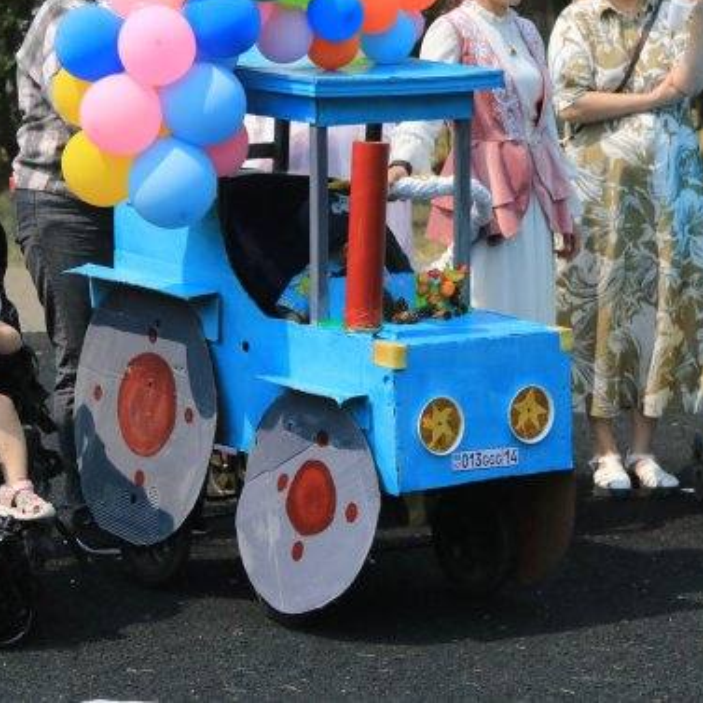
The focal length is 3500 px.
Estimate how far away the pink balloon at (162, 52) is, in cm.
899.7
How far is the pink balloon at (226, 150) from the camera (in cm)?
936.6
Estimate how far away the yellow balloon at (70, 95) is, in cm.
954.3
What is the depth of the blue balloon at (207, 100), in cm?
908.2
